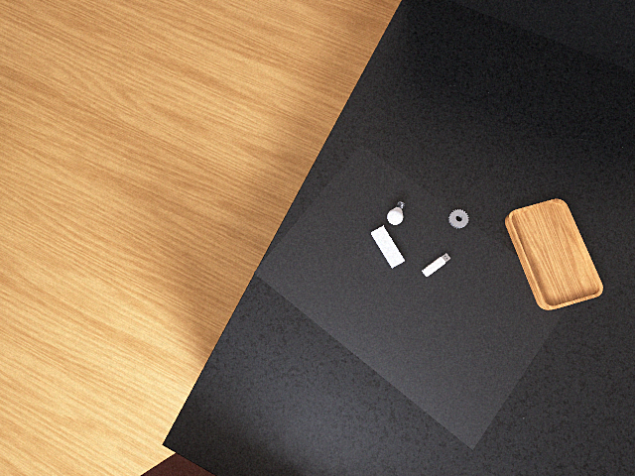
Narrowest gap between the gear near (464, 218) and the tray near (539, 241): 6.5 centimeters
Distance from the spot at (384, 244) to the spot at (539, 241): 26.8 centimeters
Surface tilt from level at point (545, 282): 0 deg
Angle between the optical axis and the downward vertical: 15 deg
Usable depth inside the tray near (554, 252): 1.2 centimeters
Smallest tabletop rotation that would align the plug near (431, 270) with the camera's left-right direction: 36 deg
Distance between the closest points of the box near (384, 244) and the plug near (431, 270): 3.4 centimeters
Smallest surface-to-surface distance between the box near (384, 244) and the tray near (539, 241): 19.2 centimeters
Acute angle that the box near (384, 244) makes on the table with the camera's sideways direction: 61 deg
